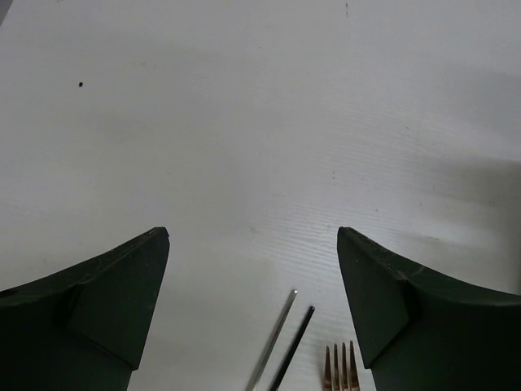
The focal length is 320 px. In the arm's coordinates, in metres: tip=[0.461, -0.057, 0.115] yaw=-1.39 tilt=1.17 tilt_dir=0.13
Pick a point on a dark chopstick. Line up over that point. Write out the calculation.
Dark chopstick: at (286, 362)
Where the gripper would land: (242, 257)
Error right in the image ≈ 0.034 m
Error up in the image ≈ -0.075 m
Image right, in the arm's axes = (cos(yaw), sin(yaw)) = (cos(-1.39), sin(-1.39)) = (0.180, -0.984)
Image up, in the arm's axes = (-sin(yaw), cos(yaw)) = (0.984, 0.180)
Move = error right × image right + error up × image up = 0.034 × (0.180, -0.984) + (-0.075) × (0.984, 0.180) = (-0.068, -0.047) m
Target = tip + move = (0.461, -0.057) + (-0.068, -0.047) = (0.393, -0.104) m
Distance to move = √((-0.068)² + (-0.047)²) = 0.083 m
Lined up already (within 0.02 m)? 0.083 ≥ 0.02, so no
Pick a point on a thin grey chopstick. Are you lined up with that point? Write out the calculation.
Thin grey chopstick: at (270, 344)
Where the gripper would land: (242, 257)
Error right in the image ≈ 0.022 m
Error up in the image ≈ -0.063 m
Image right, in the arm's axes = (cos(yaw), sin(yaw)) = (cos(-1.39), sin(-1.39)) = (0.180, -0.984)
Image up, in the arm's axes = (-sin(yaw), cos(yaw)) = (0.984, 0.180)
Move = error right × image right + error up × image up = 0.022 × (0.180, -0.984) + (-0.063) × (0.984, 0.180) = (-0.058, -0.033) m
Target = tip + move = (0.461, -0.057) + (-0.058, -0.033) = (0.403, -0.090) m
Distance to move = √((-0.058)² + (-0.033)²) = 0.067 m
Lined up (within 0.02 m)? 0.067 ≥ 0.02, so no
